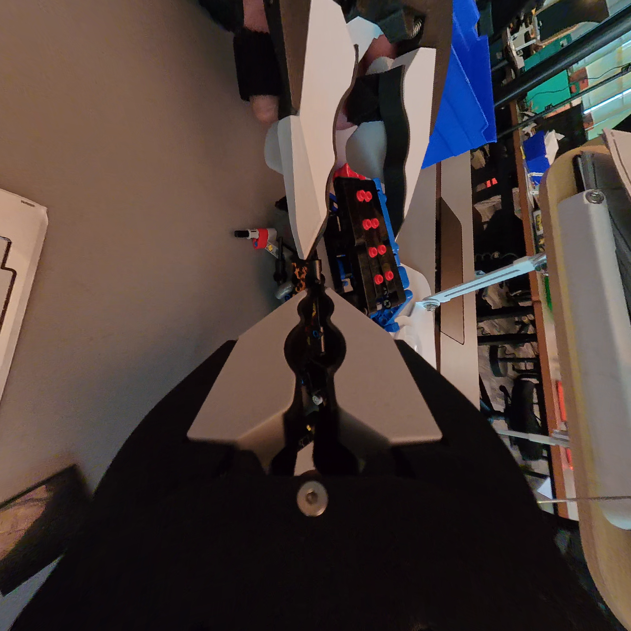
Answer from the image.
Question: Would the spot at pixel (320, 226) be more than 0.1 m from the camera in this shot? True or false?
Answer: true

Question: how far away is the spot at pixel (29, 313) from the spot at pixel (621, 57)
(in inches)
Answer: Approximately 278.5 in.

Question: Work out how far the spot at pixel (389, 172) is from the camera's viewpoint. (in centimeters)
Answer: About 16.1 cm.

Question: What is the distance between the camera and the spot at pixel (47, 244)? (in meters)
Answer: 0.126 m or so.

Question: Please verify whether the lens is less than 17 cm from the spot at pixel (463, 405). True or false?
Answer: true

